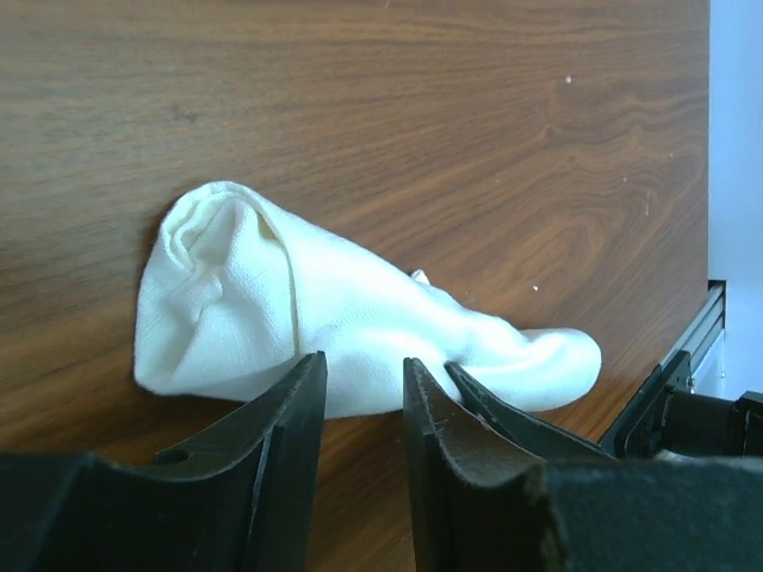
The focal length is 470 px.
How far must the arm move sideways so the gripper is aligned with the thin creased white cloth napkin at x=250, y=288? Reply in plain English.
About 3 centimeters left, I think.
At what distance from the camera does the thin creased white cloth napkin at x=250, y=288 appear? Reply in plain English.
The thin creased white cloth napkin at x=250, y=288 sits about 14 centimeters away.
